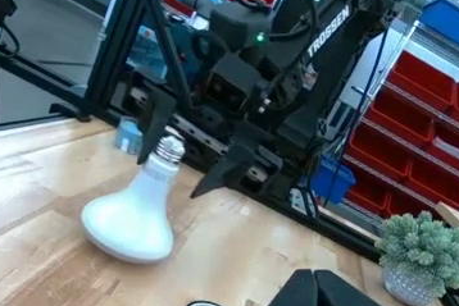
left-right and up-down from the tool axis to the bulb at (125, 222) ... left by 15.5 cm, down by 9.2 cm
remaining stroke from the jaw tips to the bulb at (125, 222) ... 26.9 cm
